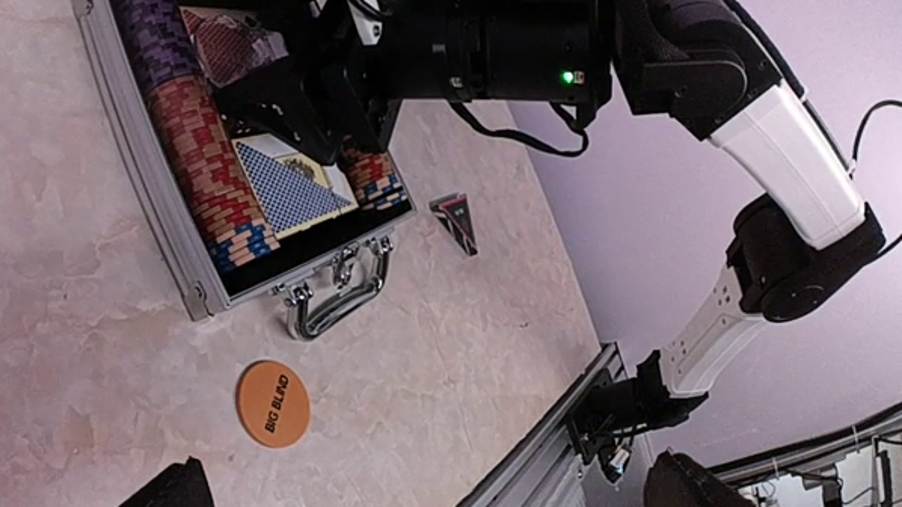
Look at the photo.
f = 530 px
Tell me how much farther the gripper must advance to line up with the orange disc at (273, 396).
Approx. 14.8 centimeters.
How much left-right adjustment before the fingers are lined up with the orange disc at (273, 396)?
8.1 centimeters to the left or so.
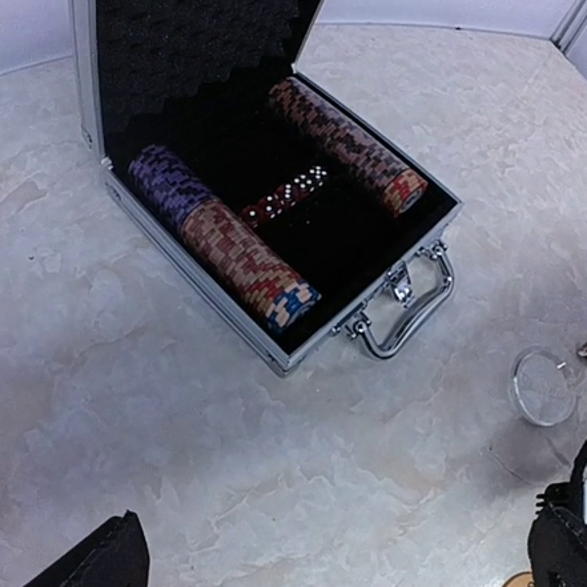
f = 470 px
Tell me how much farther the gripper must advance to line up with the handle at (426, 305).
Approx. 25.2 centimeters.
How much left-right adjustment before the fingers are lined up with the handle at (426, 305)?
7.1 centimeters to the right or so.
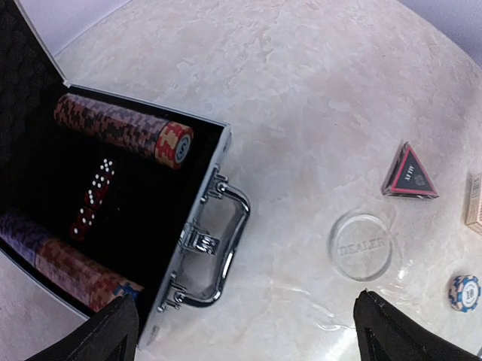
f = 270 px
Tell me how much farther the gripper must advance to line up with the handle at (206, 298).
Approx. 7.5 centimeters.
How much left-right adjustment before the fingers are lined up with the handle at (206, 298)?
2.9 centimeters to the left or so.
